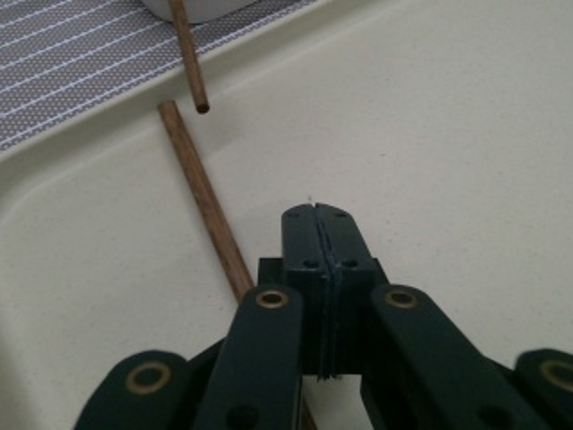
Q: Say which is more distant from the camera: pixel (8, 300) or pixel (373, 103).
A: Pixel (373, 103)
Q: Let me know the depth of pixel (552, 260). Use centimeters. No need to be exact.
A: 12 centimeters
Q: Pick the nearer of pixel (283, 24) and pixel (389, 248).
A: Pixel (389, 248)
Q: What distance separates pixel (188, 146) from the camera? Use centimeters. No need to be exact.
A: 13 centimeters
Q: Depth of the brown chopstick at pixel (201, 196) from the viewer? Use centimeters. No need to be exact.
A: 13 centimeters
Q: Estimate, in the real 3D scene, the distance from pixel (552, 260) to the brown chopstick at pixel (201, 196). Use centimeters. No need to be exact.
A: 11 centimeters
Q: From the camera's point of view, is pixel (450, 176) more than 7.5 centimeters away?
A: Yep
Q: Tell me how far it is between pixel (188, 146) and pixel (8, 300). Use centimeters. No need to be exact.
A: 7 centimeters
